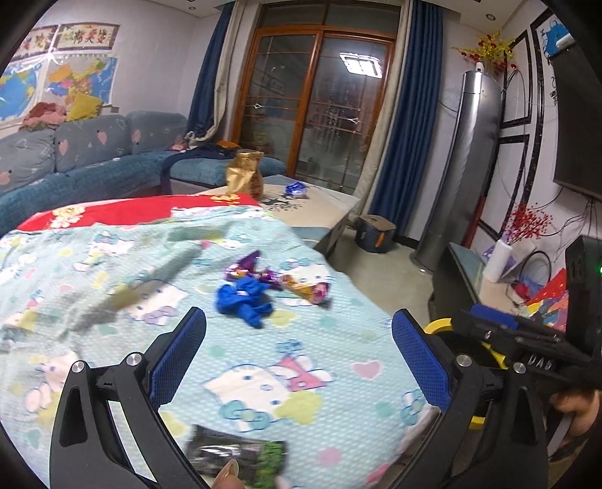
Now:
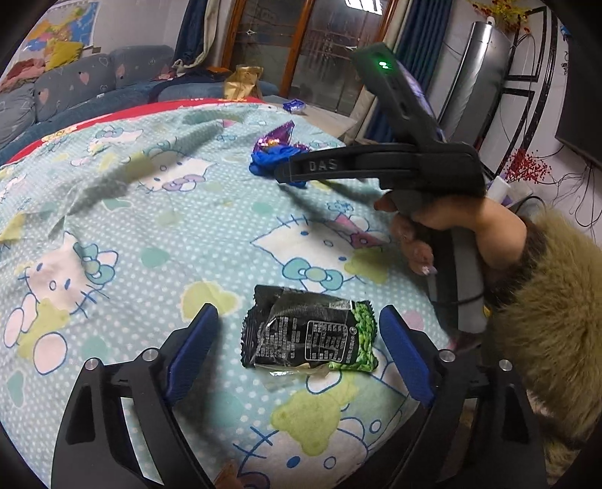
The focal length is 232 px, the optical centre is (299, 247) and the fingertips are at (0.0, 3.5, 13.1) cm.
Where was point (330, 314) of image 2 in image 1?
[242, 453]
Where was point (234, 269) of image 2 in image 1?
[187, 404]
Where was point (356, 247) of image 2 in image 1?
[293, 390]
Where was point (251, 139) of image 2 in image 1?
[225, 264]
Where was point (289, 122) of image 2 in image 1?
[256, 251]
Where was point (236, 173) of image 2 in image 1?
[204, 309]
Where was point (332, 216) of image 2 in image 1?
[278, 359]
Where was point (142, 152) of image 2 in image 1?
[125, 284]
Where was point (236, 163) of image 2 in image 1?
[206, 294]
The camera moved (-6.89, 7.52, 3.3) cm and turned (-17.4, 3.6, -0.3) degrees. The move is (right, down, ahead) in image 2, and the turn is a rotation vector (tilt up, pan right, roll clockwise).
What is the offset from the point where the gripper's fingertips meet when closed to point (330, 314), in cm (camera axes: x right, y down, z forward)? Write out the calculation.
Same point in image 1: (242, 453)
Lens distortion: too large to triangulate
Depth ≈ 12.0 cm
Right of the camera ≈ 1.7 cm
Down from the camera ≈ 3.6 cm
From the fingertips = (right, down, depth) - fingertips = (1.7, 3.6, 12.0) - (0.0, 3.5, 13.1) = (1.7, 0.1, -1.1) cm
Would closing now pinch that exact spot? yes
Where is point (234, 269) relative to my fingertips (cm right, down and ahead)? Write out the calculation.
Same point in image 1: (187, 404)
Lens distortion: too large to triangulate
Depth ≈ 14.8 cm
Right of the camera ≈ -4.3 cm
Down from the camera ≈ 1.4 cm
From the fingertips = (right, down, depth) - fingertips = (-4.3, 1.4, 14.8) - (0.0, 3.5, 13.1) = (-4.3, -2.1, 1.7) cm
Would closing now pinch that exact spot? no
